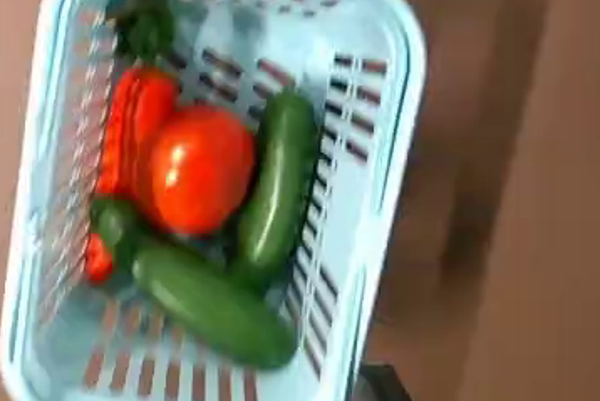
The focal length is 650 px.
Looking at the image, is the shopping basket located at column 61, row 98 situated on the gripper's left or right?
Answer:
left
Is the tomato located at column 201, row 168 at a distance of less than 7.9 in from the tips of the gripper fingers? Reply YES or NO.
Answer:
NO.
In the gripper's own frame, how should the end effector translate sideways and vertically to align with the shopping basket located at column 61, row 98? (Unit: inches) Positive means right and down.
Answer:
[-2.8, -2.2]
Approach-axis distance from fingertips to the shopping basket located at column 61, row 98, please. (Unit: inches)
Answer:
7.7
